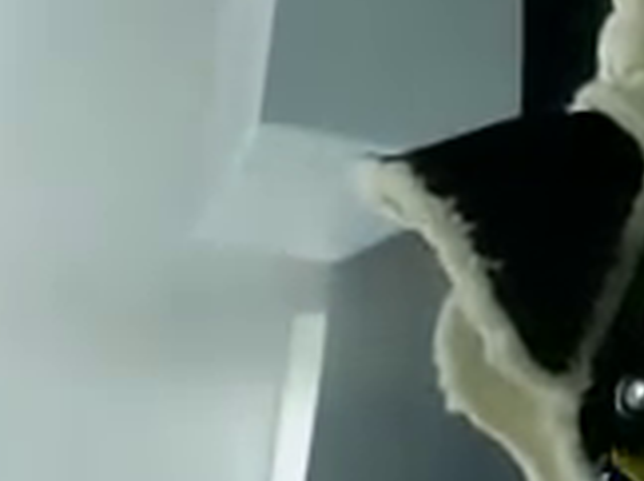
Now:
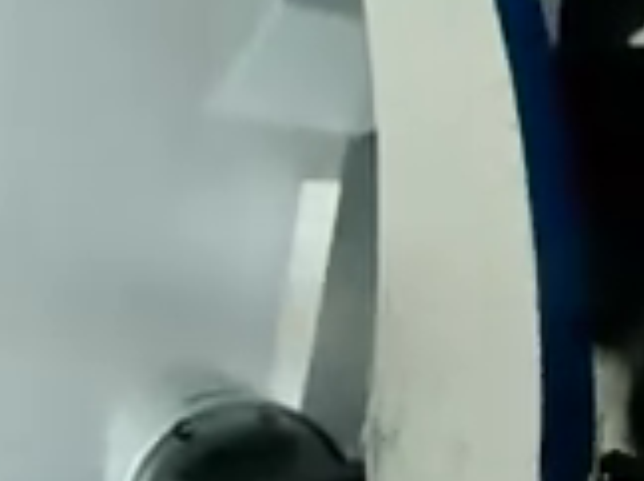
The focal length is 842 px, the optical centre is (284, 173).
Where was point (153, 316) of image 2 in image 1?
[146, 455]
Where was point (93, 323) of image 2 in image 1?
[87, 464]
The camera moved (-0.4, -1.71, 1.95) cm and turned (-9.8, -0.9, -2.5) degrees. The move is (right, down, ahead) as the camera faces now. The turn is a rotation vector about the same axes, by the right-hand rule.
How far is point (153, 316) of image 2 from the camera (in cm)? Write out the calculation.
In image 1: (146, 455)
Lens distortion: too large to triangulate
Depth ≈ 165.2 cm
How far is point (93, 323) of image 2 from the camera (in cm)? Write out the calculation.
In image 1: (87, 464)
Lens distortion: too large to triangulate
Depth ≈ 163.2 cm
